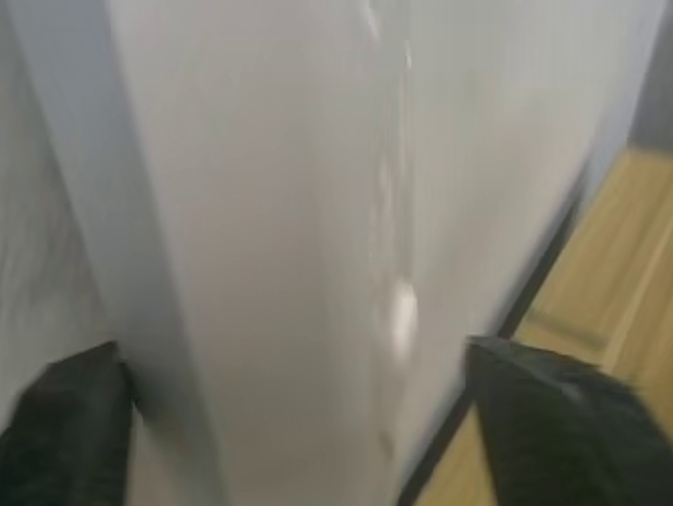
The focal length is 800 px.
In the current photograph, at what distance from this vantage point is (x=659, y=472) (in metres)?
0.070

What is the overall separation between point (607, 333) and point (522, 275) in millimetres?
57

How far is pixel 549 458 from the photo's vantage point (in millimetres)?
77

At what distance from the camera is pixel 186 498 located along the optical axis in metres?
0.095

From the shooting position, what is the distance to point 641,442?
73 mm

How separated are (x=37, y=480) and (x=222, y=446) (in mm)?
25

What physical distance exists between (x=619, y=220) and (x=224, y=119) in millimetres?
527

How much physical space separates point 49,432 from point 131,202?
23 mm

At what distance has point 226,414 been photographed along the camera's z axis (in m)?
0.085

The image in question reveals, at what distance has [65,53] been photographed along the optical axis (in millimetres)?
68

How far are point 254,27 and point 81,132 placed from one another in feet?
0.061

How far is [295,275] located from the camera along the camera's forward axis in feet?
0.275

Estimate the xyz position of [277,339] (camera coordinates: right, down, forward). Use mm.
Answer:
(-6, 9, 85)

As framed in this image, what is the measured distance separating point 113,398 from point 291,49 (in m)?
0.038

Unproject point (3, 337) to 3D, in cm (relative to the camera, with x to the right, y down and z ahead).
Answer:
(-4.2, 1.1, 9.5)

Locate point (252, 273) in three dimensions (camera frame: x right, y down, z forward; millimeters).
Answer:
(-9, 2, 80)

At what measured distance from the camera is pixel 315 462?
92 millimetres

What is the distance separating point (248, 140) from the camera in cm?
7.5
